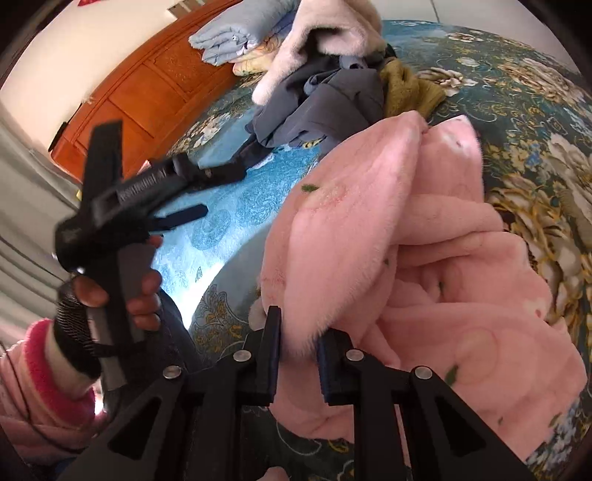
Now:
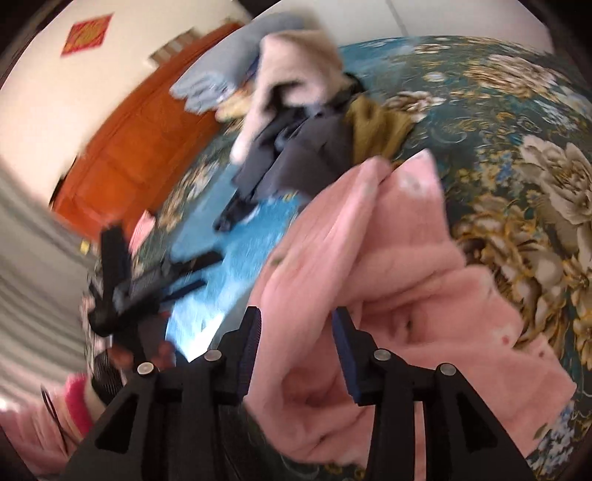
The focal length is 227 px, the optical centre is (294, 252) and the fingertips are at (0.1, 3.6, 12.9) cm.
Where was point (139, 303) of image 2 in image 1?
[129, 212]
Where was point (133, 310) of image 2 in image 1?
[118, 223]
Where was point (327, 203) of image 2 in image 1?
[365, 142]
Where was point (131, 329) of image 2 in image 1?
[109, 259]
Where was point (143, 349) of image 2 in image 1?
[121, 288]
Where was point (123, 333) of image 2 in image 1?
[98, 262]
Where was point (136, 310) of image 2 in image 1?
[122, 224]
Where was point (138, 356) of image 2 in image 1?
[114, 298]
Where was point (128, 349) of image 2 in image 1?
[102, 289]
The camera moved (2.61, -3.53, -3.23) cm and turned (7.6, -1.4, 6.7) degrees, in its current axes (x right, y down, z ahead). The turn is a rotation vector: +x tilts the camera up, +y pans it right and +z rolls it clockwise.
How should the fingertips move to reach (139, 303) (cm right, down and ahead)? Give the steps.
Match in image 1: (129, 212)
Lens distortion: too large to triangulate
Depth by eye ≈ 15.6 cm
Right of the camera ≈ -13.2 cm
Down from the camera ≈ 4.3 cm
Offset = (right, down, depth) − fingertips = (-13.2, 4.3, 15.6) − (0.1, 3.6, 12.9) = (-13.3, 0.7, 2.7) cm
Would the fingertips close on that exact spot? no
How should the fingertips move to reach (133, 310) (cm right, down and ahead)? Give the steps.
Match in image 1: (118, 223)
Lens distortion: too large to triangulate
Depth by eye ≈ 15.4 cm
Right of the camera ≈ -13.9 cm
Down from the camera ≈ 5.0 cm
Offset = (right, down, depth) − fingertips = (-13.9, 5.0, 15.4) − (0.1, 3.6, 12.9) = (-14.0, 1.4, 2.5) cm
Would the fingertips close on that exact spot? no
